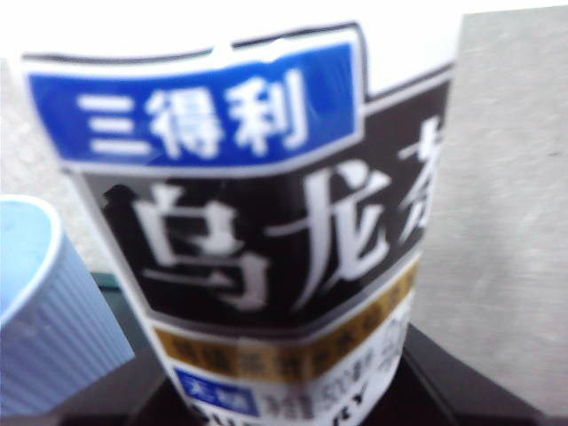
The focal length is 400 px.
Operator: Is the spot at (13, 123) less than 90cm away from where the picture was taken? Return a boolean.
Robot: True
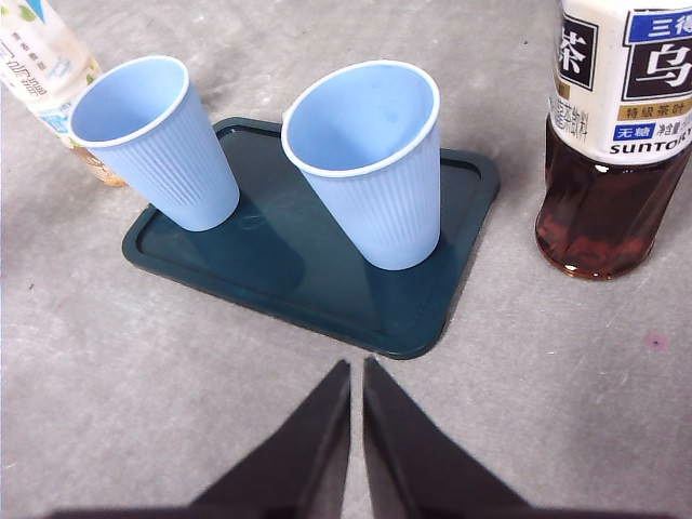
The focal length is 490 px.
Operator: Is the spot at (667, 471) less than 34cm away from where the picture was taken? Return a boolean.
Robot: True
